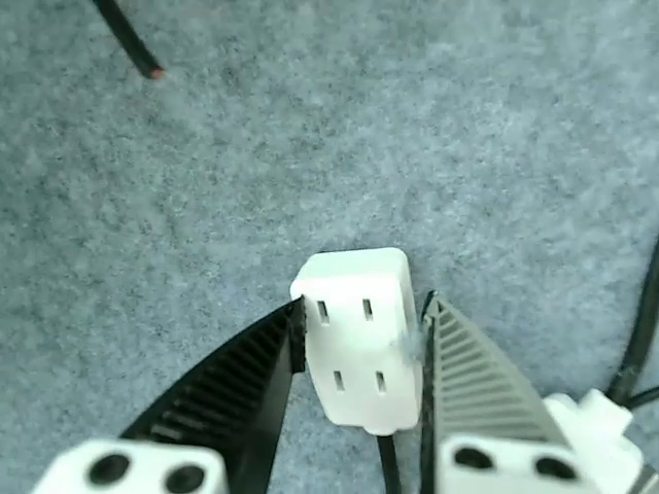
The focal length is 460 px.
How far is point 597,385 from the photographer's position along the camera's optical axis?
140 millimetres

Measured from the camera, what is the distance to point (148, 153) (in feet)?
0.432

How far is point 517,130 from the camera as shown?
119 millimetres

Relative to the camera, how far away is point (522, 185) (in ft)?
0.403

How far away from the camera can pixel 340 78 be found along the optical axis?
119mm

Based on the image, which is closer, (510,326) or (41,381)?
(510,326)

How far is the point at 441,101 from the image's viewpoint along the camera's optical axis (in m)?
0.118

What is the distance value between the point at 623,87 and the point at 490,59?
1.28 inches

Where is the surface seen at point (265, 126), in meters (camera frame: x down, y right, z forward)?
(-0.033, -0.017, 0.125)

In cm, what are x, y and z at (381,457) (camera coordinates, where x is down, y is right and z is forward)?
(7.0, 1.7, 15.6)

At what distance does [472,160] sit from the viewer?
0.401 ft

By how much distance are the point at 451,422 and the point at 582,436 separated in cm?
6.4

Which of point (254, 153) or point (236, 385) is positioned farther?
point (254, 153)

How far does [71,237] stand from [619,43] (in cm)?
15.8

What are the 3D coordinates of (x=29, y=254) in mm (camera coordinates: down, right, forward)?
(2, -95, 147)

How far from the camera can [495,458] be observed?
74 mm

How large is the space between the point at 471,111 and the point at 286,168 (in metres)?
0.050

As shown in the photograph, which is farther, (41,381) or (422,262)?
(41,381)

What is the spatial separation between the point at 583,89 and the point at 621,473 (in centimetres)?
9.8

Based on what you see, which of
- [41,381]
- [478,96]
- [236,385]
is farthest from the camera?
[41,381]

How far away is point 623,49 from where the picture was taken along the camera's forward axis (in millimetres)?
110

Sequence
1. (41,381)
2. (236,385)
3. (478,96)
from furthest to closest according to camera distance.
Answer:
(41,381) → (478,96) → (236,385)
